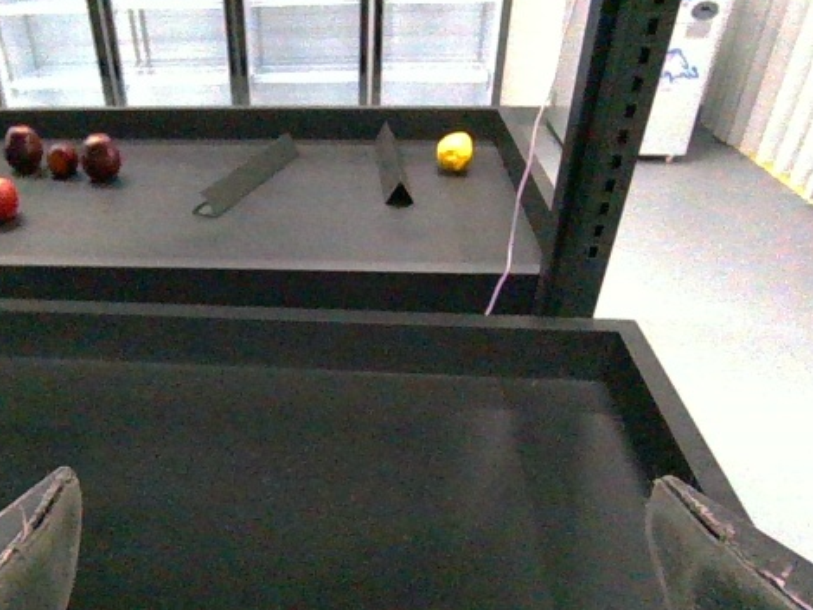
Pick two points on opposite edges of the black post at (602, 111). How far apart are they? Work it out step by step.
True span: about 7.1 cm
Opposite edges: (573, 103), (646, 124)
Apparent span = sqrt((646 - 573)^2 + (124 - 103)^2) = 76 px
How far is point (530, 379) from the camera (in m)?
0.789
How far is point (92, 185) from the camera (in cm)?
129.0
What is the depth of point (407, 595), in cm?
54.7
